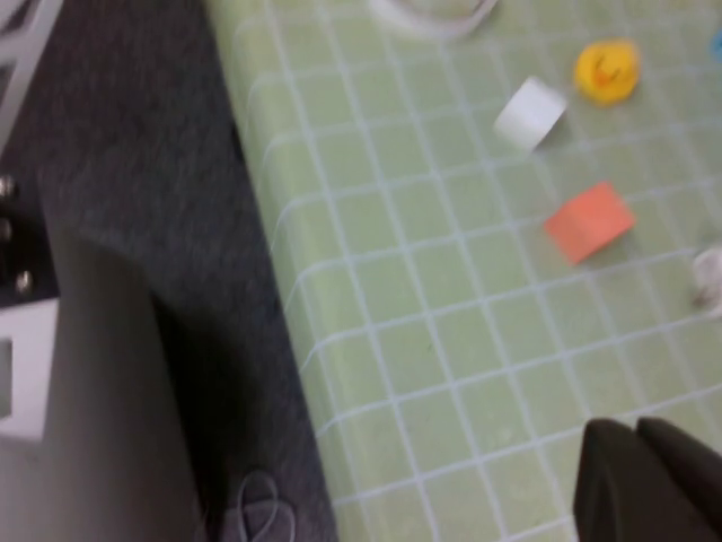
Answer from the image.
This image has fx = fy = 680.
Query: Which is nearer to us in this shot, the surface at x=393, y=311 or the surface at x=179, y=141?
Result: surface at x=393, y=311
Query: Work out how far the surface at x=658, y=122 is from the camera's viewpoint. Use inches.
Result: 20.7
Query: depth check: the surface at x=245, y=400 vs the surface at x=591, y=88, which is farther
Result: surface at x=245, y=400
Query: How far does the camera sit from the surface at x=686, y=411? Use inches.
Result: 17.8
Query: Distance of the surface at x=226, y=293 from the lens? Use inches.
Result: 43.8
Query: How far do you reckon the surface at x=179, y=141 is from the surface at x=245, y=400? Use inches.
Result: 18.3
